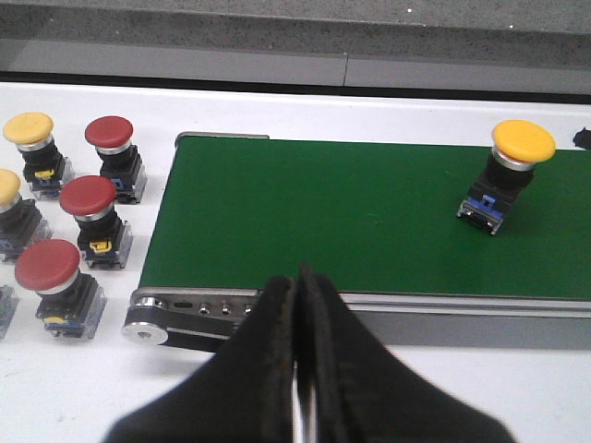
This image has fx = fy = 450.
**How much jaw opening does the red button at (46, 265) require?
(A) 71 millimetres (B) 38 millimetres**
B

**what depth is the red button at (46, 265) at
(A) 290 millimetres (B) 156 millimetres (C) 84 millimetres (D) 45 millimetres**
A

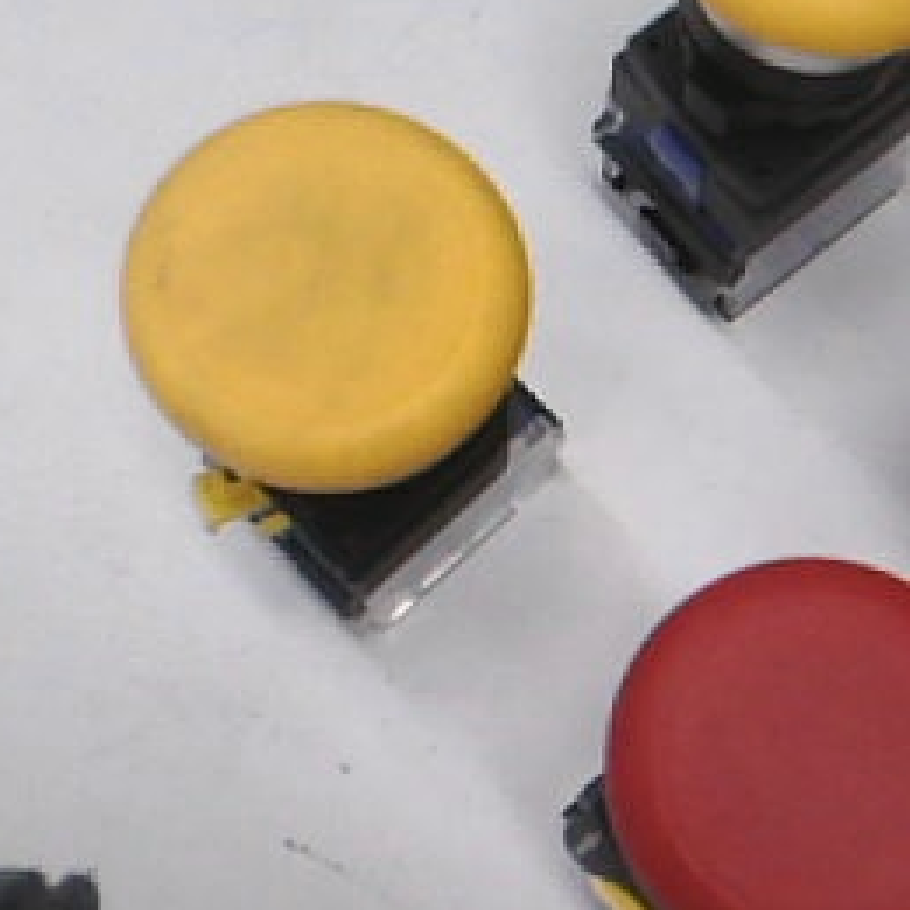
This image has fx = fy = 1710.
**How much jaw opening does the yellow button at (327, 278) require?
(A) 61 millimetres (B) 37 millimetres (C) 100 millimetres (D) 164 millimetres**
B

**what depth is the red button at (810, 764) at
(A) 245 millimetres (B) 154 millimetres**
B

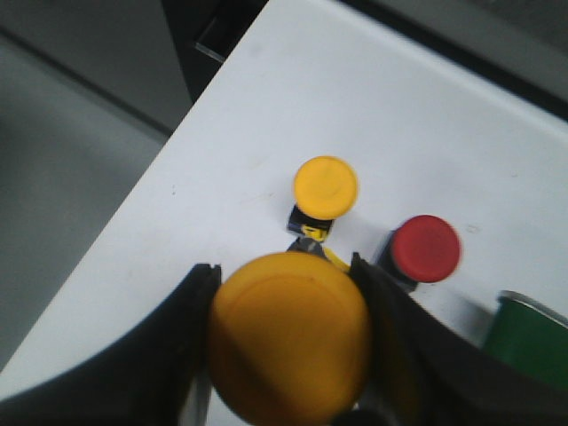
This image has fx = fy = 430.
**what depth is the red button at (424, 252) at
(A) 679 millimetres (B) 476 millimetres (C) 334 millimetres (D) 234 millimetres**
D

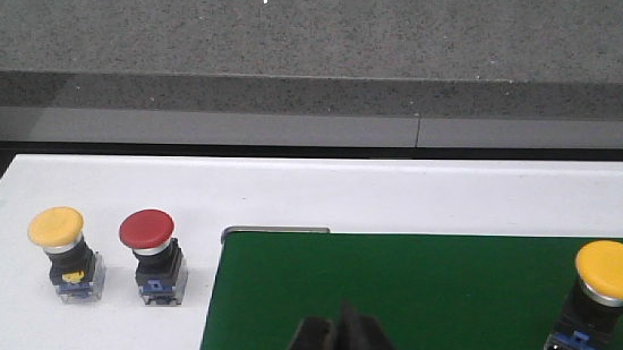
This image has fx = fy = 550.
**what depth is the yellow button at (611, 266) at
(A) 171 millimetres (B) 99 millimetres (C) 57 millimetres (D) 297 millimetres**
D

